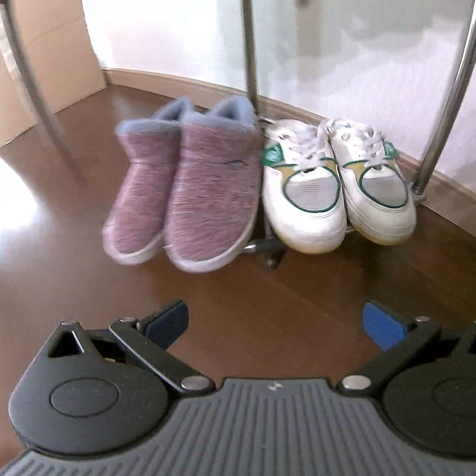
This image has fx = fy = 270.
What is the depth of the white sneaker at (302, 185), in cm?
33.5
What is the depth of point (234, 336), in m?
0.363
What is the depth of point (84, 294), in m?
0.392
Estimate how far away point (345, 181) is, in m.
0.332
